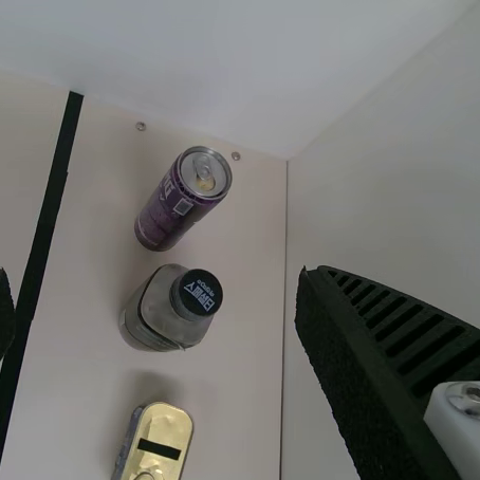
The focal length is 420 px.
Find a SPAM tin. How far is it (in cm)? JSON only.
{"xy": [151, 455], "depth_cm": 38.9}
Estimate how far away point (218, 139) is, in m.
0.587
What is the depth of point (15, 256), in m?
0.442
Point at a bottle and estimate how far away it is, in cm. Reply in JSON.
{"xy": [168, 308], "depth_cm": 33.8}
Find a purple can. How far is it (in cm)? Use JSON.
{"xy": [181, 197], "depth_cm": 37.7}
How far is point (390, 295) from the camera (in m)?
0.092
